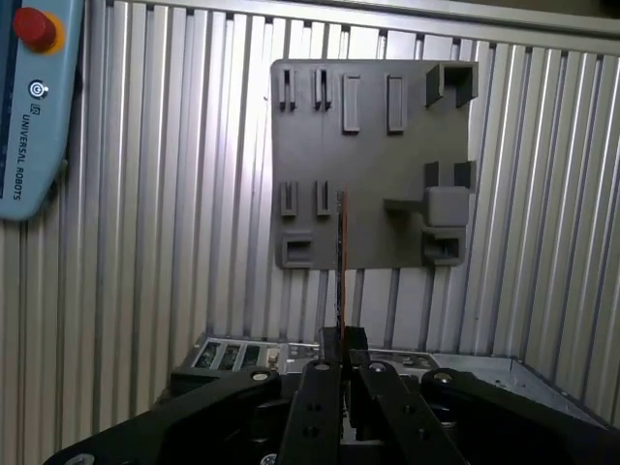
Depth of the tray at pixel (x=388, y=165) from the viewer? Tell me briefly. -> 40.1cm or so.
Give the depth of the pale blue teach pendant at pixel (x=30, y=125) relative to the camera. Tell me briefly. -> About 34.7cm from the camera.
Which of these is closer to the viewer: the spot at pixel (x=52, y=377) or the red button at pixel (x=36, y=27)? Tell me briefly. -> Closer: the red button at pixel (x=36, y=27)
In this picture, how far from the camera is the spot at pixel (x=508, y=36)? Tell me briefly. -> About 40.3cm.
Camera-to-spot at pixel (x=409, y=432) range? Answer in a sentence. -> I'd say 8.0cm.
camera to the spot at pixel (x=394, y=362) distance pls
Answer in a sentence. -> I'd say 38.8cm.
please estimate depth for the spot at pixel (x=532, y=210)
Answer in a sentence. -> The spot at pixel (x=532, y=210) sits about 42.0cm away.
